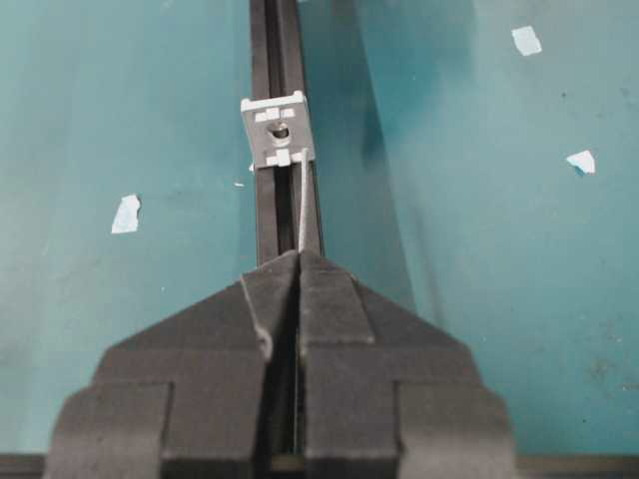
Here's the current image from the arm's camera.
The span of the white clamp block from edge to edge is 0.019 m.
